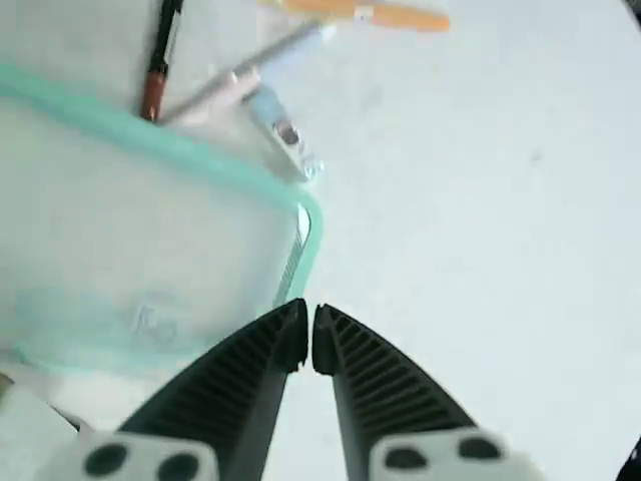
[request] Which one is farther, camera-wise: point column 396, row 140 or point column 519, row 213?
[reply] Point column 519, row 213
[request] Need the camera-distance difference: point column 593, row 341 minus point column 458, row 101. I need it in cm.
[reply] About 7.9 cm
[request] Compute the depth of point column 321, row 174 in camera coordinates. I need it in cm.
[reply] About 29.2 cm
[request] what depth is point column 243, row 195 at
I need it in cm.
[reply] About 27.3 cm
[request] Point column 386, row 253 — depth in cm?
[reply] About 31.6 cm
[request] Between point column 243, row 195 and point column 386, row 253, how far is it in cm?
[reply] About 10.7 cm
